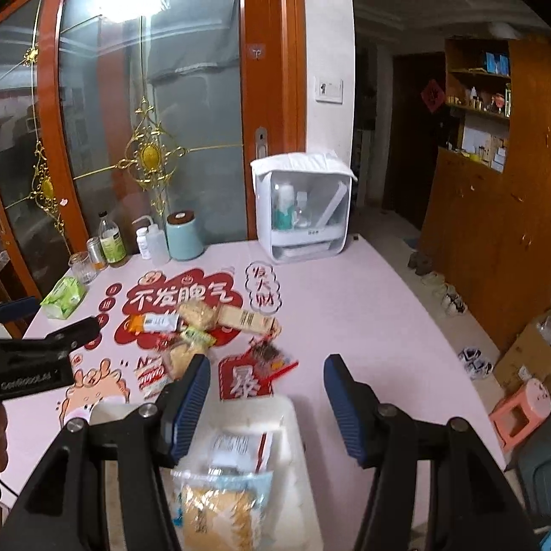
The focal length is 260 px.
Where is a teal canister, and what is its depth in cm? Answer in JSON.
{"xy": [184, 242], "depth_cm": 73.3}
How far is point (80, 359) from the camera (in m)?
0.469
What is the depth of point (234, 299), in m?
0.631
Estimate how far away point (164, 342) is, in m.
0.483
